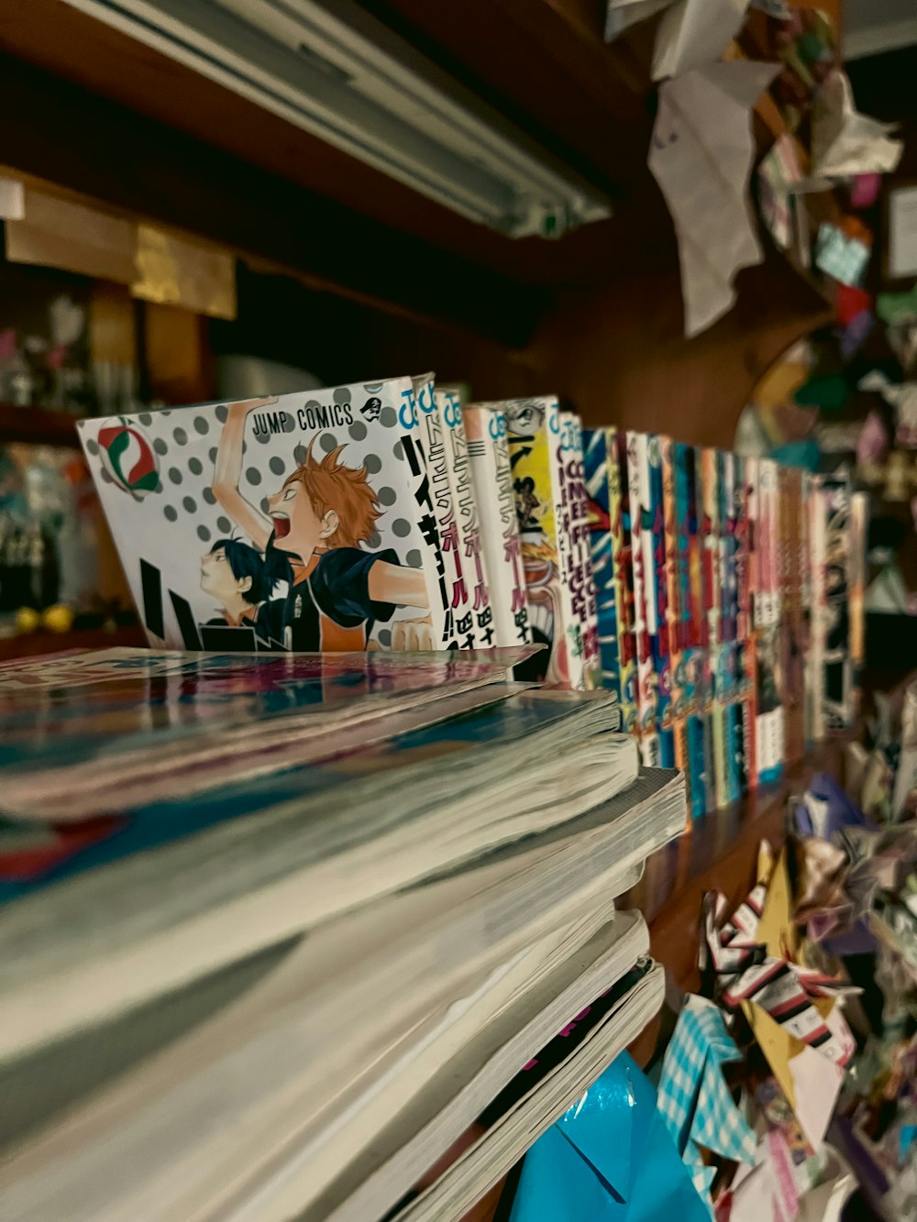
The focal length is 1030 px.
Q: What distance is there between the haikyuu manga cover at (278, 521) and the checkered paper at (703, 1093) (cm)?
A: Somewhere around 29.7 centimetres.
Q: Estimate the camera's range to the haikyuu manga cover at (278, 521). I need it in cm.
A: Approximately 34.5 centimetres.
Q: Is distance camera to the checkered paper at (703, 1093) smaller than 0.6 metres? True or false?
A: true
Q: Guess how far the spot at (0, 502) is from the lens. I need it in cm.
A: Around 42.7 centimetres.
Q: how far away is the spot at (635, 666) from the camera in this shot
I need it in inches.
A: Estimated at 17.5 inches.
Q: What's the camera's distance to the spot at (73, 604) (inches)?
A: About 17.5 inches.
